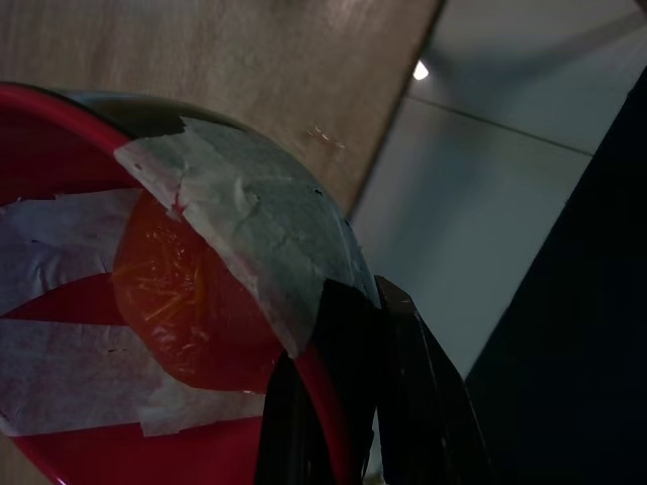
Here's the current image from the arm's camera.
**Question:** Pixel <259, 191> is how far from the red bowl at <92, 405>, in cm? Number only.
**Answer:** 11.6

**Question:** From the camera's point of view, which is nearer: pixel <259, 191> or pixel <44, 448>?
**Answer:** pixel <259, 191>

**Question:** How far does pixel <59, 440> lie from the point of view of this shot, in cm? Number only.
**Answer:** 12.7

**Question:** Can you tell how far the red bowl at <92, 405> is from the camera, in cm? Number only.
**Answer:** 13.5

